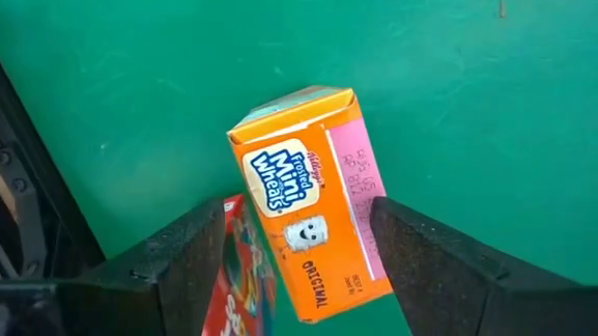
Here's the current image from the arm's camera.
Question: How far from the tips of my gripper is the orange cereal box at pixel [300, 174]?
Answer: About 1.5 centimetres

